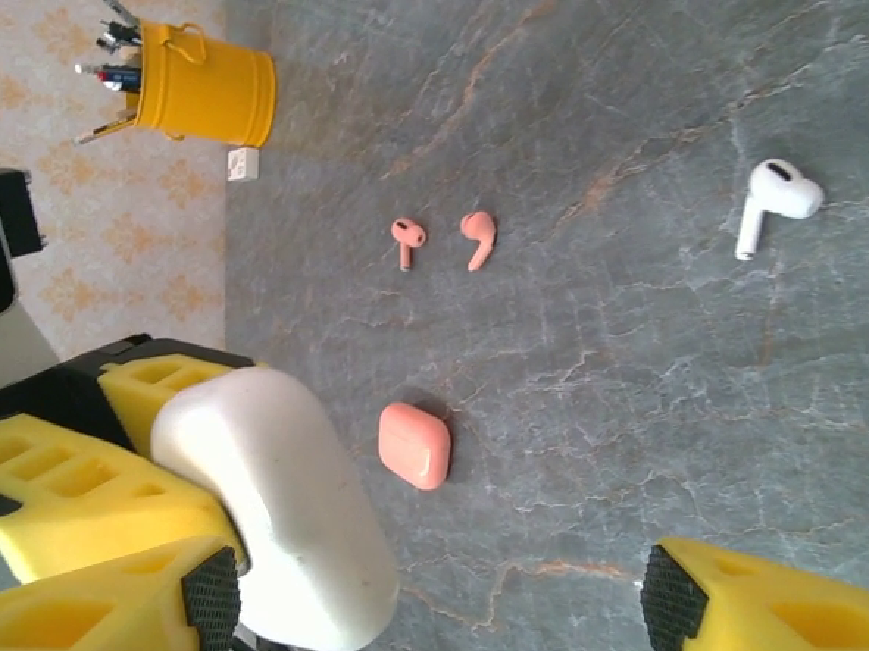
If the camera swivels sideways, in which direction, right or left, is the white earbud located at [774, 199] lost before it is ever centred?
Left.

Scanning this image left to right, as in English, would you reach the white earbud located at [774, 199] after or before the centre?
After.

